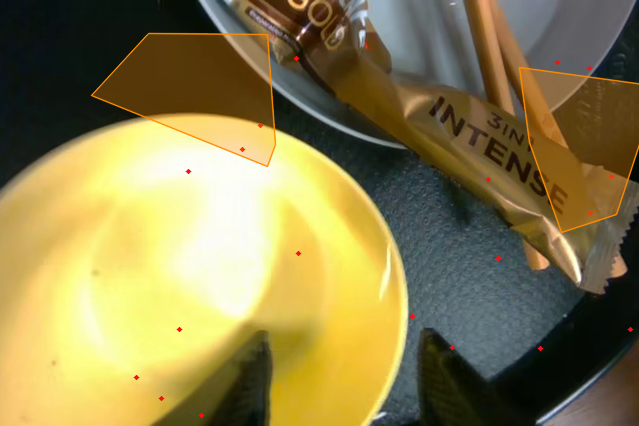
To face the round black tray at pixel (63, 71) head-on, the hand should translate 96mm to the left and 59mm up.
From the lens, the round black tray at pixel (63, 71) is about 130mm away.
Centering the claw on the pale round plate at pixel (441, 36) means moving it 39mm to the right and 69mm up.
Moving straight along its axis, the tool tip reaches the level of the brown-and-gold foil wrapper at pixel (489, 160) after 42mm.
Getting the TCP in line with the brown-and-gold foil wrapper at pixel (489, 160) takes 44mm to the right and 35mm up.
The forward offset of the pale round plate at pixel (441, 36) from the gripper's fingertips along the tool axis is 102mm.
